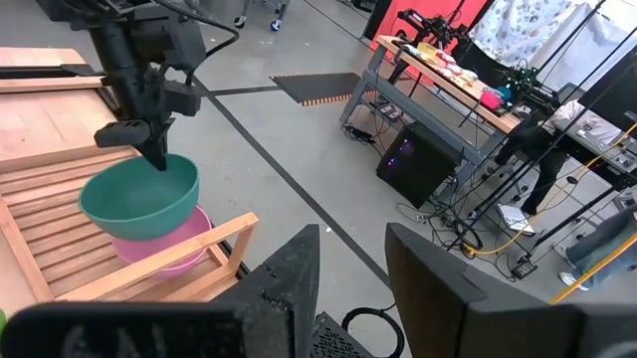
Input: Left of the end effector or right of it, where's the teal bowl at pixel column 137, row 199?
Output: In this image, the teal bowl at pixel column 137, row 199 sits on the gripper's left.
Input: How far ahead of the fingertips, in the direction they point, is the teal bowl at pixel column 137, row 199?
Output: In the gripper's forward direction, the gap from the tips to the teal bowl at pixel column 137, row 199 measures 329 mm.
